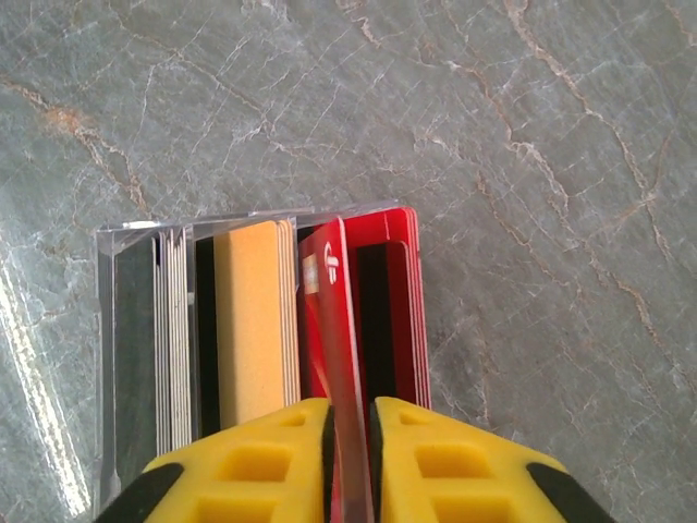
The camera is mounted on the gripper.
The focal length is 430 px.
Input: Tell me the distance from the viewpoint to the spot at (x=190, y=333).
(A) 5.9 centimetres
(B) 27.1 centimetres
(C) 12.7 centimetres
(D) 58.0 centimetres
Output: (C) 12.7 centimetres
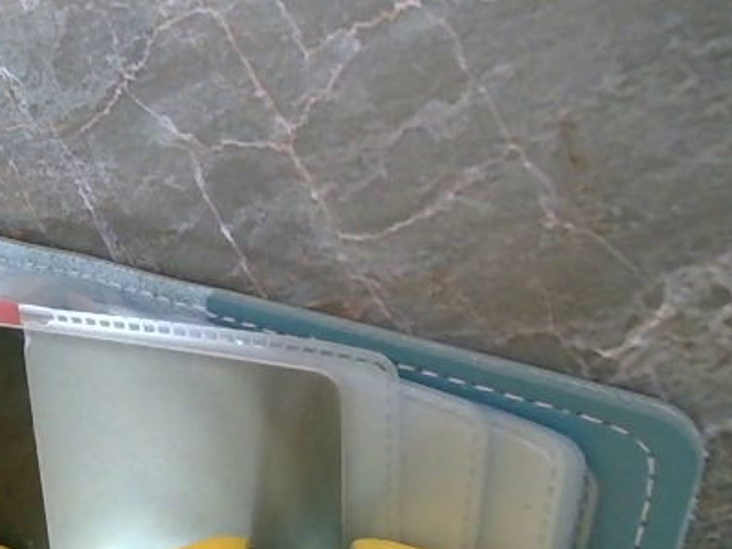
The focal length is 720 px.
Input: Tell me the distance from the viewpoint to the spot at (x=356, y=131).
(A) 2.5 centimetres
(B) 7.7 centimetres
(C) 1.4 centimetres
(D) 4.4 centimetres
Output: (B) 7.7 centimetres
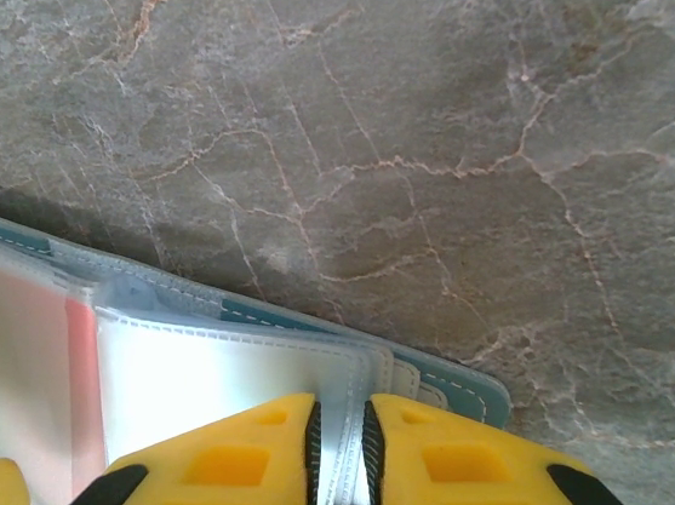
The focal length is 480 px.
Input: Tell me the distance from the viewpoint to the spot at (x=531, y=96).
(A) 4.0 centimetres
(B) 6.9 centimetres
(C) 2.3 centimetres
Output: (B) 6.9 centimetres
